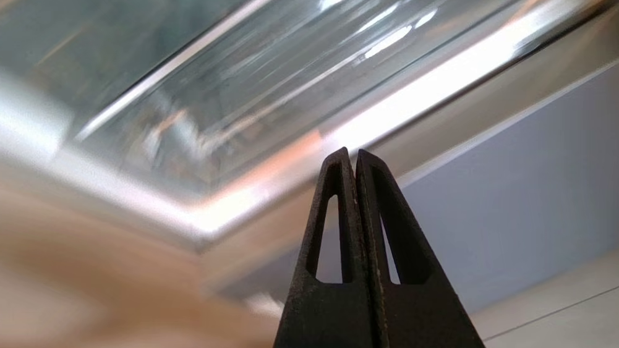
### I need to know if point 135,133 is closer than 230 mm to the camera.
no

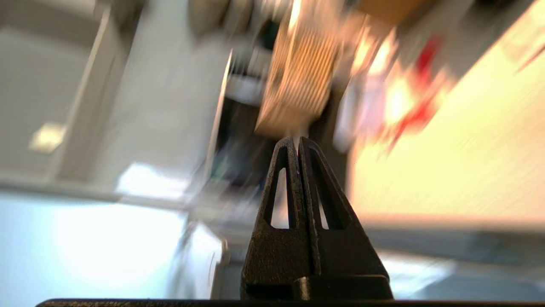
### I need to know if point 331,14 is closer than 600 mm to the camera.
no

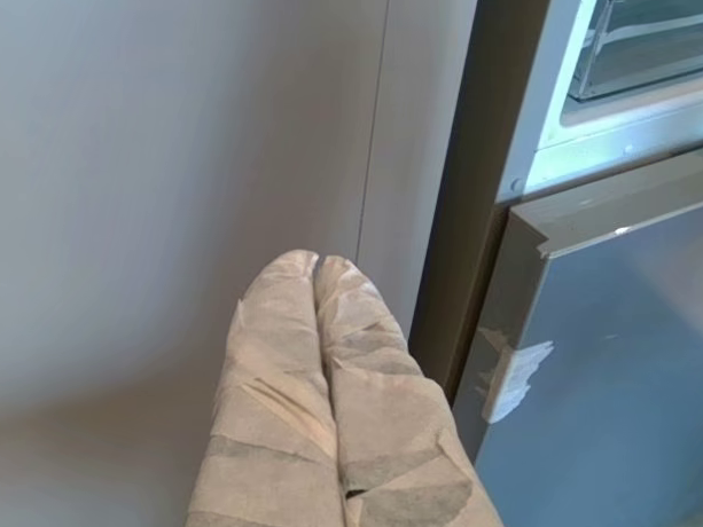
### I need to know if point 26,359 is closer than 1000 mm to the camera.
yes

